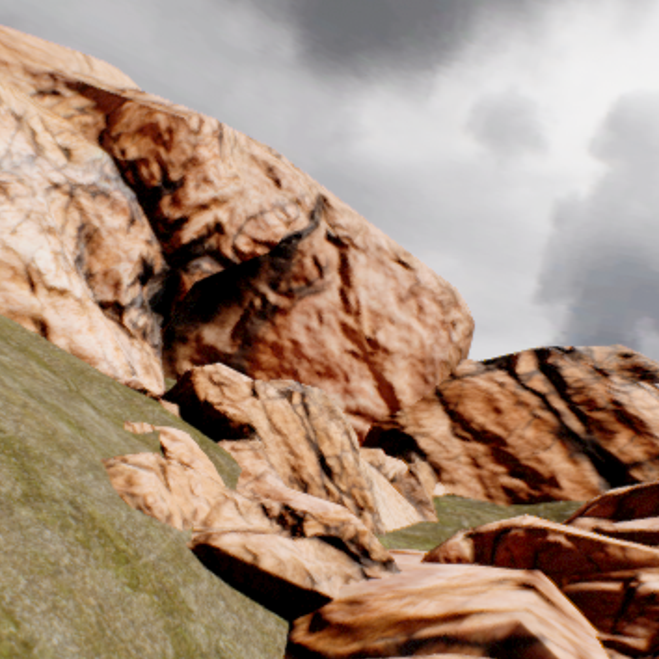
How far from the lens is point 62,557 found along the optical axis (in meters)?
8.60

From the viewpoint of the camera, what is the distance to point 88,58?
126 feet

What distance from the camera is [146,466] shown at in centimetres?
1268

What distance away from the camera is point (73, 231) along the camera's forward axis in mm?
26235

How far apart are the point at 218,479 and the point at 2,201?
15.1m

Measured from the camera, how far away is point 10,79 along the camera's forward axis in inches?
1248

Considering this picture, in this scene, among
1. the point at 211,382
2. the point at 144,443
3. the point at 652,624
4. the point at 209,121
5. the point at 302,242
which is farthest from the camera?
the point at 302,242

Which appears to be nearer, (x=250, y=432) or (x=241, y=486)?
(x=241, y=486)

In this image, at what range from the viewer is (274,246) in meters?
33.8

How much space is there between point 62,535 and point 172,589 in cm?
210

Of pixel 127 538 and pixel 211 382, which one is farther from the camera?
pixel 211 382

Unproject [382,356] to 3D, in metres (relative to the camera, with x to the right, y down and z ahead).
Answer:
(3.14, 1.76, 37.49)

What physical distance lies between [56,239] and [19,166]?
3.51 metres

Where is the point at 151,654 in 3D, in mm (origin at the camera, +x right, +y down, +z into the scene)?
(-2599, 4721, 8192)

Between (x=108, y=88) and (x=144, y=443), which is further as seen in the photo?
(x=108, y=88)

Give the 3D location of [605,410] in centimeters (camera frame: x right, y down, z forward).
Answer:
(1593, 482, 3601)

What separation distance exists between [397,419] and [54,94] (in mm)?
26643

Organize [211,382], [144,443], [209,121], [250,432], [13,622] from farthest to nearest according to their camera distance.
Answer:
1. [209,121]
2. [211,382]
3. [250,432]
4. [144,443]
5. [13,622]

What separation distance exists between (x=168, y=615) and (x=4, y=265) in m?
17.1

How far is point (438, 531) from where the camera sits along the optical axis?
25.0 meters

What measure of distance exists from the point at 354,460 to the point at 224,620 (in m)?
13.0

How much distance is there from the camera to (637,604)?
12475mm

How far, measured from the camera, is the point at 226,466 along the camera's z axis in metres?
17.6
